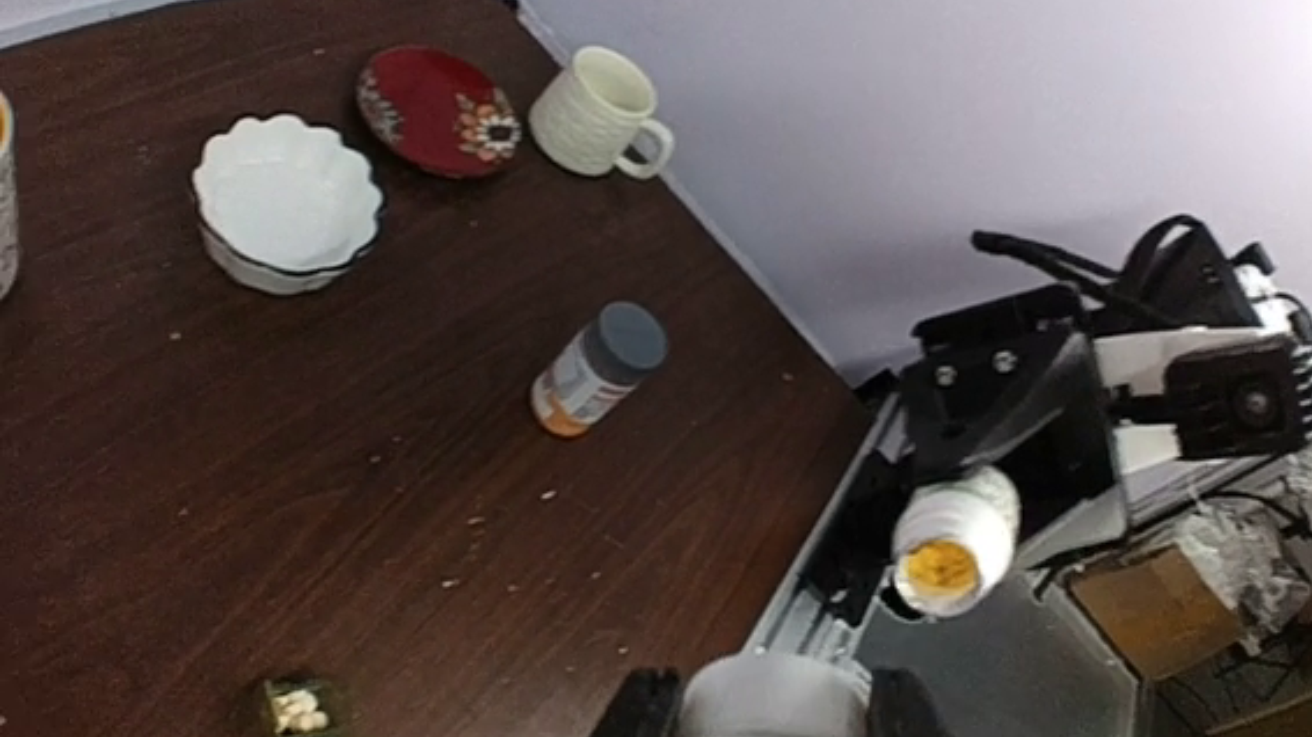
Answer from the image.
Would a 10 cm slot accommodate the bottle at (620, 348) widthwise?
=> yes
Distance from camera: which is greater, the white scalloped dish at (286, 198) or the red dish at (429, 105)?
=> the red dish
